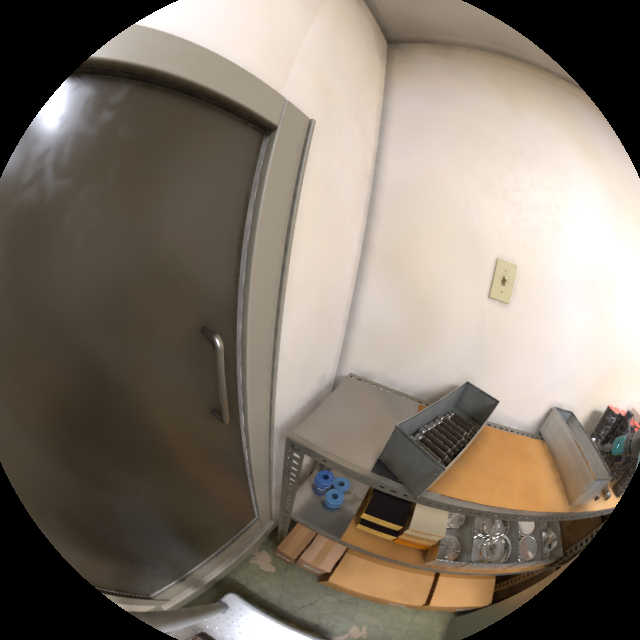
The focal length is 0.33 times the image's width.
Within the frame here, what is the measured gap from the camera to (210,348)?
0.836 ft

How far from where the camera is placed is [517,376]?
42.5cm

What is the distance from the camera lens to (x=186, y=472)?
0.242 metres

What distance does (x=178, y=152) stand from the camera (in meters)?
0.129

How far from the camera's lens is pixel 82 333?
103 millimetres

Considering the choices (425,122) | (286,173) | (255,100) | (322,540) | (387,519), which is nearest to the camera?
(255,100)

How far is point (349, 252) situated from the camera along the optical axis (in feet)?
1.783

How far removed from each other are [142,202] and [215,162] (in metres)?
0.095

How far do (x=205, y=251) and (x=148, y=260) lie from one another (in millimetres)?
70

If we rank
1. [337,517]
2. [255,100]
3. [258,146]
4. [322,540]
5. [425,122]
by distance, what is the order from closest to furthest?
[255,100] → [258,146] → [425,122] → [337,517] → [322,540]

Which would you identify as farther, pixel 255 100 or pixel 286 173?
pixel 286 173

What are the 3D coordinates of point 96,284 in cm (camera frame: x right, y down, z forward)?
(-19.8, -3.1, 10.9)

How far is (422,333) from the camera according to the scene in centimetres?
57.0

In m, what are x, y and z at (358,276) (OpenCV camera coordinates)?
(0.119, -0.135, 0.637)

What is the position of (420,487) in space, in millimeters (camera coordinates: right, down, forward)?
(173, 288, 252)

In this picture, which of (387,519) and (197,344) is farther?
(387,519)

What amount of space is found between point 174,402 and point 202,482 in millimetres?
220

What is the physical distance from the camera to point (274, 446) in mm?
493

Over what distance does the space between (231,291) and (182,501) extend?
0.411m

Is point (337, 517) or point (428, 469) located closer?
point (428, 469)

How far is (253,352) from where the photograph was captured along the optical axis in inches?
12.06

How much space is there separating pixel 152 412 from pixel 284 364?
27.5 centimetres

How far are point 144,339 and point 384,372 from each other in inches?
25.37
